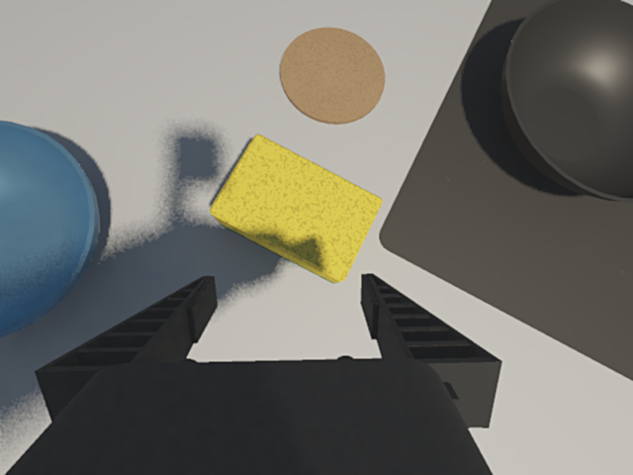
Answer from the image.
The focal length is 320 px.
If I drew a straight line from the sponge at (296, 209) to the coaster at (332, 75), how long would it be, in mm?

About 137 mm.

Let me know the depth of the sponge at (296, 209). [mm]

The depth is 216 mm.

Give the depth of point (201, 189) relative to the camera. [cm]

About 24.9 cm from the camera.

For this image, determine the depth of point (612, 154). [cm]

It's about 28.5 cm away.

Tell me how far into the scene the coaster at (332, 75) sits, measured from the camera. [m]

The camera is 0.274 m from the coaster at (332, 75).

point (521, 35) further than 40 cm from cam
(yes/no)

no

